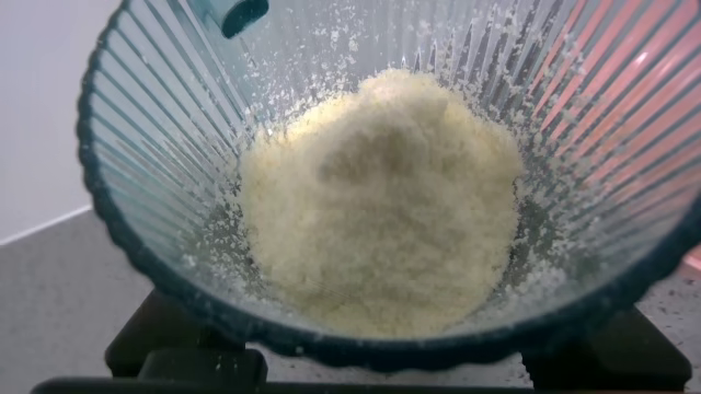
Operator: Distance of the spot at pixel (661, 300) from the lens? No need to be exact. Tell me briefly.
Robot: In camera coordinates, the spot at pixel (661, 300) has a depth of 177 millimetres.
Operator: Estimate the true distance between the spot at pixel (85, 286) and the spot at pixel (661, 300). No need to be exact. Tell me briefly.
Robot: Straight-line distance, the spot at pixel (85, 286) to the spot at pixel (661, 300): 434 millimetres.
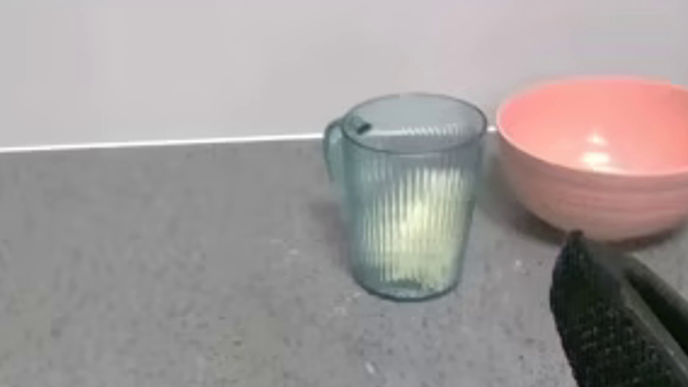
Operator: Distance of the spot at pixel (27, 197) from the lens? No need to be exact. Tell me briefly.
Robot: In camera coordinates, the spot at pixel (27, 197) has a depth of 647 millimetres.
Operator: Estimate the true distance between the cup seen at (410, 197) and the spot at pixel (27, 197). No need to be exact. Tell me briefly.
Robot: Straight-line distance, the cup seen at (410, 197) to the spot at pixel (27, 197): 351 millimetres.
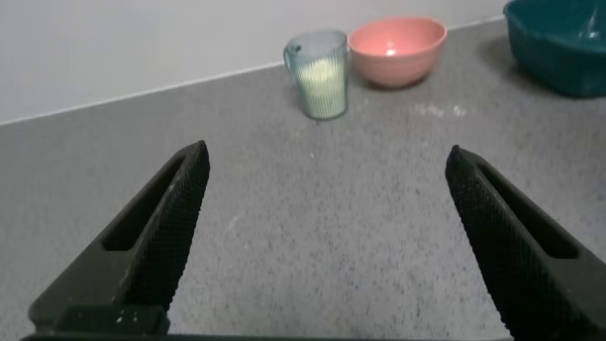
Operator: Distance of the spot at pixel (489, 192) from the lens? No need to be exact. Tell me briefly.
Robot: In camera coordinates, the spot at pixel (489, 192) has a depth of 95 millimetres.
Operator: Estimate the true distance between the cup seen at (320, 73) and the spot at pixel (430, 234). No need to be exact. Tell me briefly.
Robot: Straight-line distance, the cup seen at (320, 73) to the spot at pixel (430, 234): 247 millimetres.
